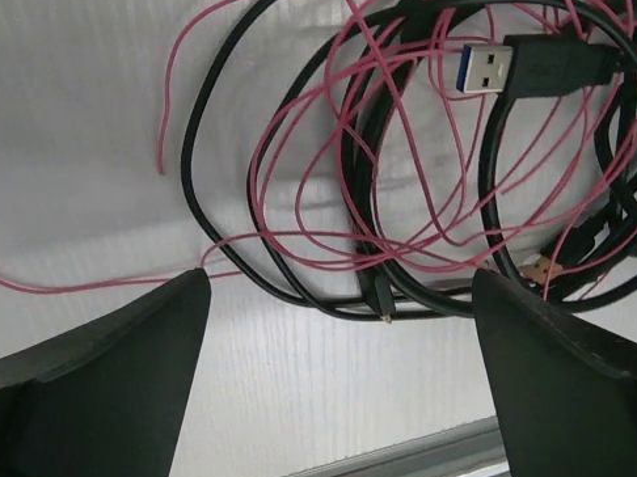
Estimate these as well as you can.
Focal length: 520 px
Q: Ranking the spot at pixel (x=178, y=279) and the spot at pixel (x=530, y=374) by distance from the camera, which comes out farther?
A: The spot at pixel (x=178, y=279)
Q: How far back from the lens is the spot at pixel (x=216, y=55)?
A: 15.3 cm
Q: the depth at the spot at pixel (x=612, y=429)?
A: 7.1 cm
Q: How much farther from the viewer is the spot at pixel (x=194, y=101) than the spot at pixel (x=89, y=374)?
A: 7.6 cm
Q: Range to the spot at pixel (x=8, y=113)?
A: 14.9 cm
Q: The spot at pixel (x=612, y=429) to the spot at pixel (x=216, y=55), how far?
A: 13.6 cm
